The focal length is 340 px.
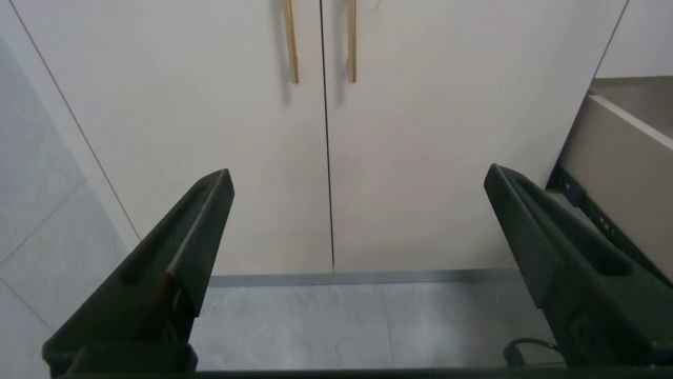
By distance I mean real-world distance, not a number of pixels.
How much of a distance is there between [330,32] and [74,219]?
1.814ft

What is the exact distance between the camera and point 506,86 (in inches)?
20.80

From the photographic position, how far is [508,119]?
22.24 inches

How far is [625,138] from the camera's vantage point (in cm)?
48.9

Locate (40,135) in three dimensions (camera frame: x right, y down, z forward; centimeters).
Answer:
(-47.3, -9.5, 54.6)

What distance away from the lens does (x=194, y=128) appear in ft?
1.900

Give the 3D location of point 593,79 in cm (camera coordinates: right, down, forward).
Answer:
(40.5, -18.0, 53.3)

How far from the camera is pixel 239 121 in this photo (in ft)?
1.869

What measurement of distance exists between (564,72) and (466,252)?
414 mm

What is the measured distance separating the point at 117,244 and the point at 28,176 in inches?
9.68

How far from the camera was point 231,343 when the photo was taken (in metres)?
0.817

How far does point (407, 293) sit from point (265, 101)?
24.57 inches

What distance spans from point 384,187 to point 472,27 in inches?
11.87

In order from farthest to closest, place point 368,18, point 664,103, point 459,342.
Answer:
1. point 459,342
2. point 664,103
3. point 368,18

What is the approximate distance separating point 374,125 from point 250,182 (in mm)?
256

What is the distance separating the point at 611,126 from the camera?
0.514 m

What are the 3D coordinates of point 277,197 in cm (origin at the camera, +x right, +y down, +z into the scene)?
(-11.4, 0.6, 67.4)

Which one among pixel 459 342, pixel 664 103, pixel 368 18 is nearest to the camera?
pixel 368 18

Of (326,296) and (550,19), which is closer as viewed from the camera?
(550,19)

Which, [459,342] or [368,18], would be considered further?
[459,342]

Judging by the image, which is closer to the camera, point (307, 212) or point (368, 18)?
point (368, 18)

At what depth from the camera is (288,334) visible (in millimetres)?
831

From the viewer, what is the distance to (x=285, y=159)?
0.617 meters
